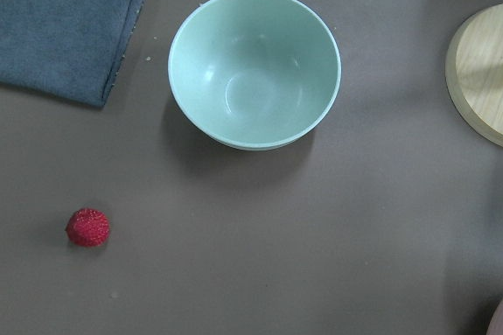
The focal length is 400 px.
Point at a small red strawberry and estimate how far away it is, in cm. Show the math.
Position in the image: (88, 230)
Edge pixels: (87, 208), (87, 246)
Apparent size = 246 - 208 = 38 px
True size ≈ 3.0 cm
Distance from the camera = focal length · true size / apparent size = 400 · 3.0 / 38 = 31.6 cm
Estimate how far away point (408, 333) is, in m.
0.337
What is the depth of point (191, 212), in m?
0.347
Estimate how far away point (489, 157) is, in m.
0.372
